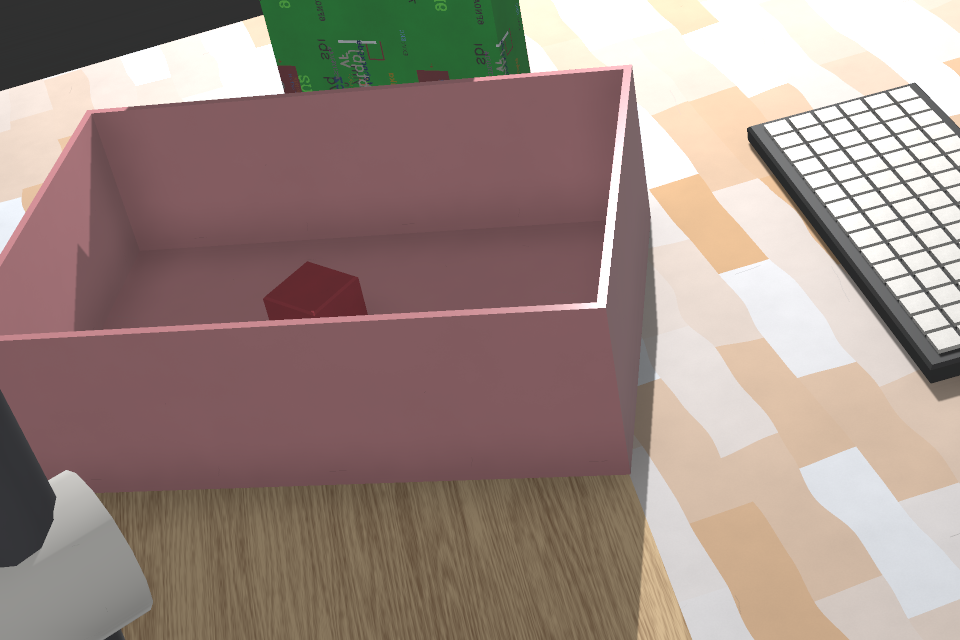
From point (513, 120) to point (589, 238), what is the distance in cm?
9.7

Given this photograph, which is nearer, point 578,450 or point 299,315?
point 578,450

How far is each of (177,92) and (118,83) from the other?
67 mm

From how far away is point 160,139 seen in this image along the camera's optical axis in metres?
1.151

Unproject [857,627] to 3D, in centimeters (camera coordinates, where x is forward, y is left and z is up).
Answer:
(82.8, -18.9, -15.4)

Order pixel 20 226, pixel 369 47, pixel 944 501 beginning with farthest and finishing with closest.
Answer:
pixel 369 47 > pixel 20 226 > pixel 944 501

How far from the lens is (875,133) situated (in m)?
1.152

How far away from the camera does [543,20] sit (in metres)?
1.408

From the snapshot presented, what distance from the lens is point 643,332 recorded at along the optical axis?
1046mm

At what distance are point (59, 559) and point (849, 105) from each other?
694 mm

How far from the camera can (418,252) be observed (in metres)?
1.152

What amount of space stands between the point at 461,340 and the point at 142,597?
9.24 inches

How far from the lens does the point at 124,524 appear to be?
98.0cm

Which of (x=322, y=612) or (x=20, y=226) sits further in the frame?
(x=20, y=226)

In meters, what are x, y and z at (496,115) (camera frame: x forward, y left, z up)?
(1.105, -0.011, 0.137)

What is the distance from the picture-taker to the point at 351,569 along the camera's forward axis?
0.919 m

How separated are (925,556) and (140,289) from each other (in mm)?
585

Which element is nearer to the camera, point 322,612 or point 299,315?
point 322,612

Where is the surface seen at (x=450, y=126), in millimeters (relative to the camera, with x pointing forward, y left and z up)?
(1115, 20, 130)

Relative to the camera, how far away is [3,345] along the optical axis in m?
0.942

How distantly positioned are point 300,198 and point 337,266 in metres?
0.057

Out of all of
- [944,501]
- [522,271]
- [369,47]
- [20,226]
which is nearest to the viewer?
[944,501]

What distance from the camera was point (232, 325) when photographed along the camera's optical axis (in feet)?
3.001
